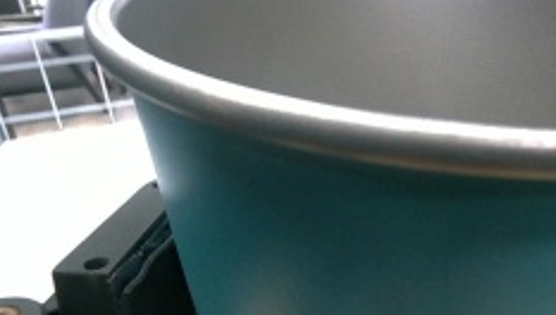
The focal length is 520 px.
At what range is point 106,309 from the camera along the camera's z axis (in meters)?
0.07

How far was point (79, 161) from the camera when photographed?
257 mm

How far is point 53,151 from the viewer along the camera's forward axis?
0.27 m

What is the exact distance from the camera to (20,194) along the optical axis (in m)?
0.23
